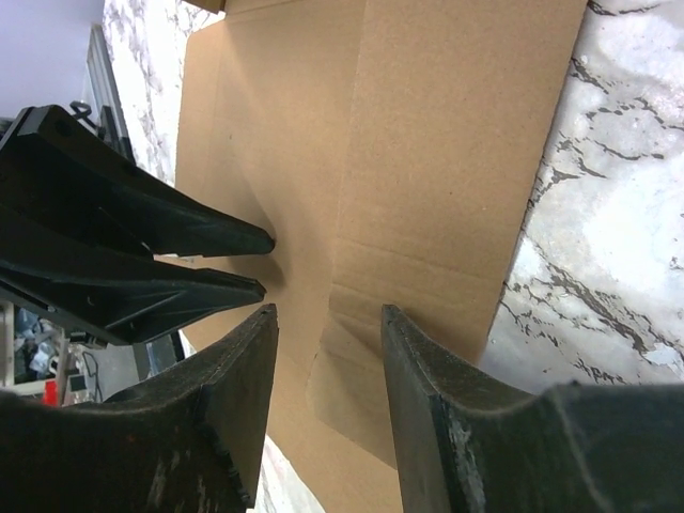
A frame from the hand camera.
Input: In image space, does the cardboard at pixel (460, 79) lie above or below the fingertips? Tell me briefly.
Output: In the picture, the cardboard at pixel (460, 79) is above the fingertips.
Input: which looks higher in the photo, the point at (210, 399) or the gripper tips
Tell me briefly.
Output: The gripper tips are higher in the photo.
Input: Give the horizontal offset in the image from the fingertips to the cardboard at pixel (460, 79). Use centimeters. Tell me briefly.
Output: Around 4.5 centimetres right.
